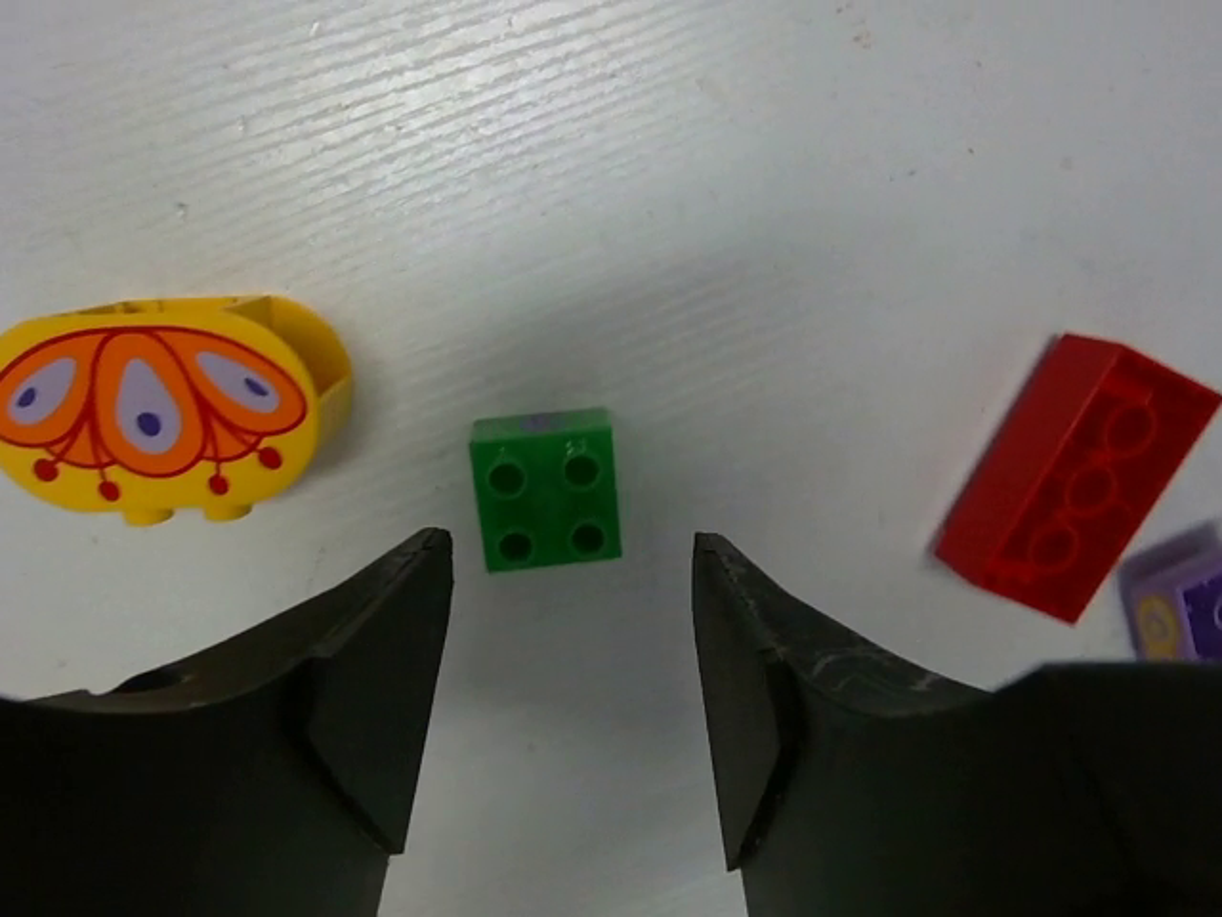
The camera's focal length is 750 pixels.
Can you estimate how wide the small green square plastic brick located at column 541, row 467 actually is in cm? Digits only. 3.0
